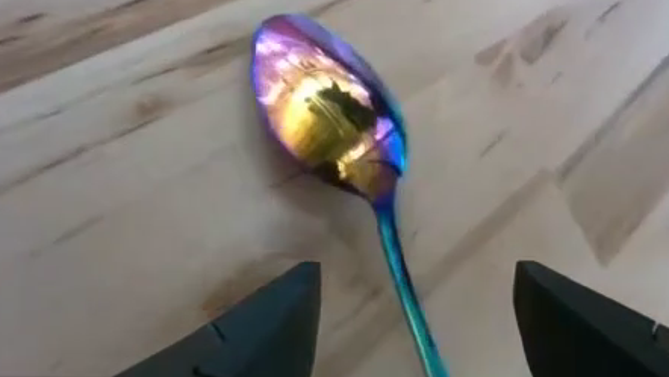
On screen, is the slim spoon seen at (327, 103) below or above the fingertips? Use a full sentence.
In the 2D image, the slim spoon seen at (327, 103) is above the fingertips.
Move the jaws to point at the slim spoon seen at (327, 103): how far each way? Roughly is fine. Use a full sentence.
To aim the arm at the slim spoon seen at (327, 103), jog it 22 millimetres to the left and 37 millimetres up.
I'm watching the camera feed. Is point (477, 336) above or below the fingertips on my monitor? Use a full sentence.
Point (477, 336) appears below the fingertips in the photo.
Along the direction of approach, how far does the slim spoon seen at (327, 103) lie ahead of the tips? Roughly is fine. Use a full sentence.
Moving straight along its axis, the tool tip reaches the level of the slim spoon seen at (327, 103) after 18 millimetres.
